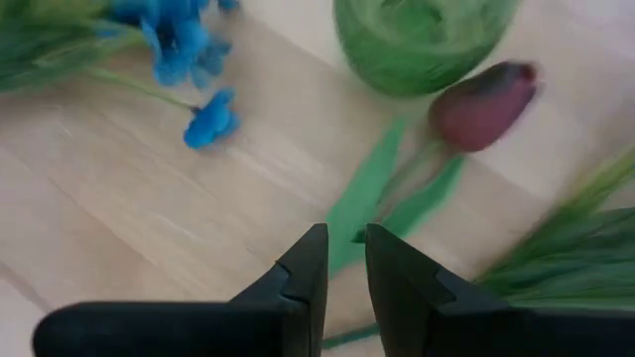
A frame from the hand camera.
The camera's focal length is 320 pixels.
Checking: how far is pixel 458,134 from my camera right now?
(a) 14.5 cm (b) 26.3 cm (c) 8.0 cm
a

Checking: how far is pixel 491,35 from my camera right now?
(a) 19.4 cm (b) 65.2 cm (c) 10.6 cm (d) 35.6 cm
c

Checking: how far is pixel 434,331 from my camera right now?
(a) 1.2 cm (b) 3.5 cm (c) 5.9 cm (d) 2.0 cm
c

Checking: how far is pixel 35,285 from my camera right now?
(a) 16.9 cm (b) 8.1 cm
a

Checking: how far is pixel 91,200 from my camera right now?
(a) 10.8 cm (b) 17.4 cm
b

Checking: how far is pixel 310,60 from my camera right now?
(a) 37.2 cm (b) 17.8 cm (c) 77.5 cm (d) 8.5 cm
b

